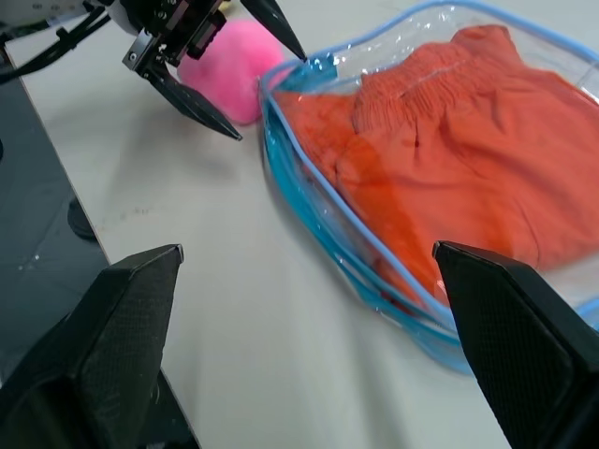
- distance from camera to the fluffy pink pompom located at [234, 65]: 0.276 meters
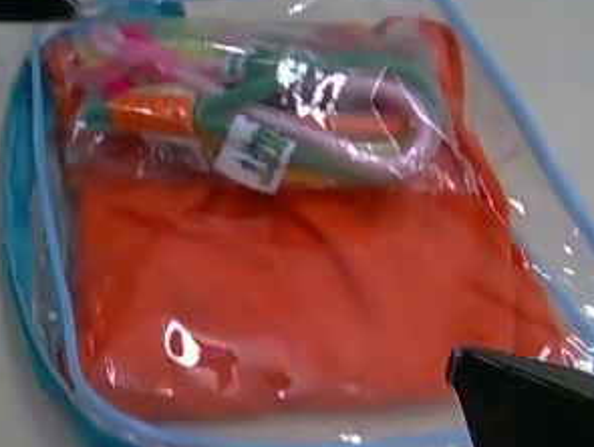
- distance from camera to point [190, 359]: 0.235 meters
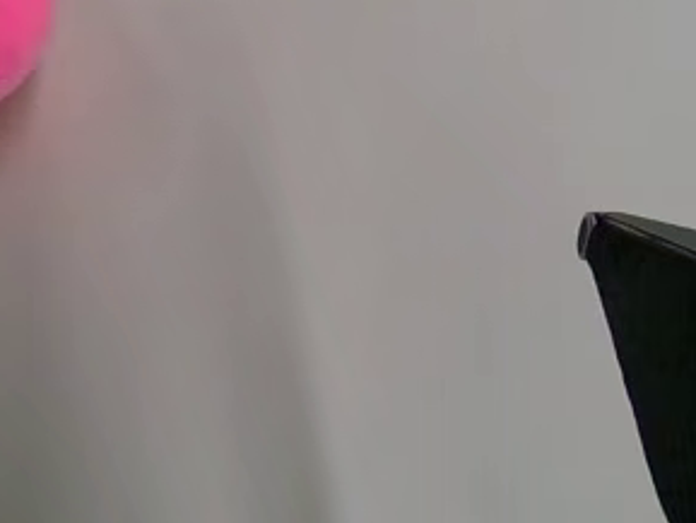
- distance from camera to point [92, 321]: 0.192 meters
